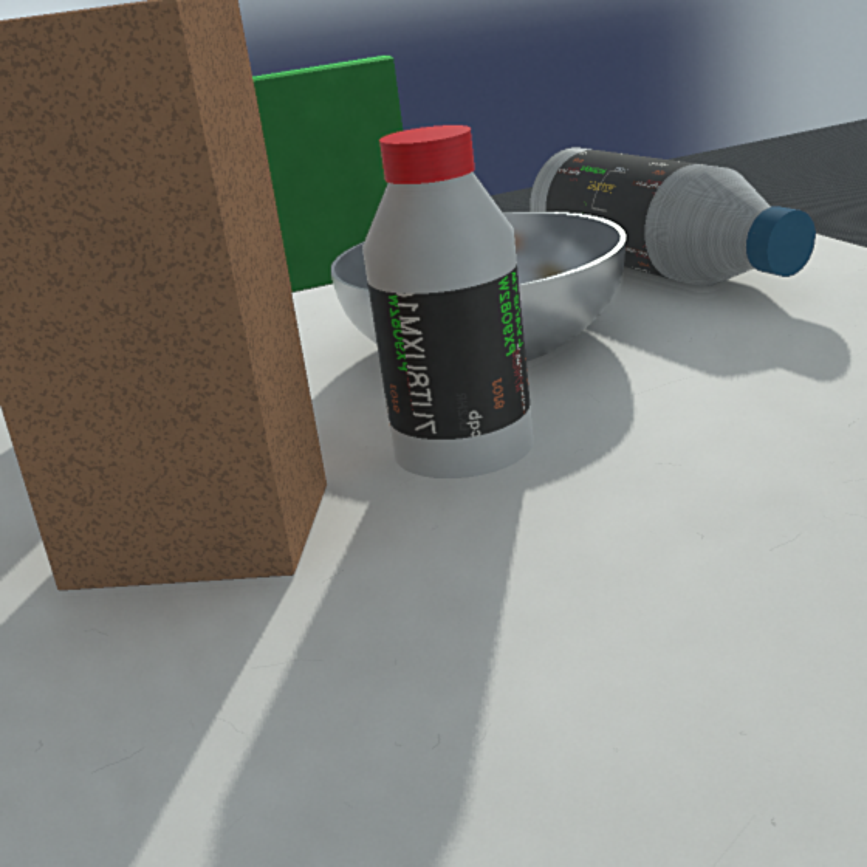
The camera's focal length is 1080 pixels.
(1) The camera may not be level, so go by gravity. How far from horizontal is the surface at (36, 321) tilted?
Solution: 90 degrees
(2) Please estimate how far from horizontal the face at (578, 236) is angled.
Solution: 81 degrees
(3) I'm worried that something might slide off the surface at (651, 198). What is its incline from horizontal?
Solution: 53 degrees
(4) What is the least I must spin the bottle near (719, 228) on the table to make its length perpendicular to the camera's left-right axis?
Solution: 27 degrees
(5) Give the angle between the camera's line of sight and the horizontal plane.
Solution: 24 degrees
